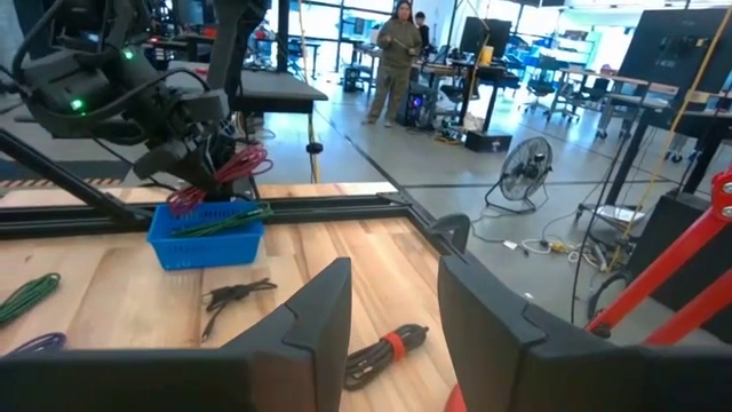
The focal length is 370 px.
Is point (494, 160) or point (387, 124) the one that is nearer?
point (494, 160)

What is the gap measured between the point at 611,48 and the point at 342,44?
357.2 cm

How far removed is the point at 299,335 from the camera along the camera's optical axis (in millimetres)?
61

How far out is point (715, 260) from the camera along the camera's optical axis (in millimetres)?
1791

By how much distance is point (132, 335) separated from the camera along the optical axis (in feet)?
1.368

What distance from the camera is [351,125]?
16.667 feet

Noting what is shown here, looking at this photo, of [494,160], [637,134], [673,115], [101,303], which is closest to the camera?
[101,303]

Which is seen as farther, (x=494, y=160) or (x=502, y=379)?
(x=494, y=160)

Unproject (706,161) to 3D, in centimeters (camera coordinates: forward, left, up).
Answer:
(241.9, -226.2, 31.2)

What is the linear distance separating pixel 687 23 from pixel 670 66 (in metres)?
0.231

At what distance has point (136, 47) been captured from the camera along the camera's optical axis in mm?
420

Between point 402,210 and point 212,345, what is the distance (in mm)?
461

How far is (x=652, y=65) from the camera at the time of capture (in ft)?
7.618

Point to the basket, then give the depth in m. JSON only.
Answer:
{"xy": [206, 234], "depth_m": 0.546}

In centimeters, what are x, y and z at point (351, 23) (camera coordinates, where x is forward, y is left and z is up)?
(507.8, 16.0, 255.5)

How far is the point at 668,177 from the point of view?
12.508ft

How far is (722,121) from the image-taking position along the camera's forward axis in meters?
2.200

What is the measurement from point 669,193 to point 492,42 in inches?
119.07
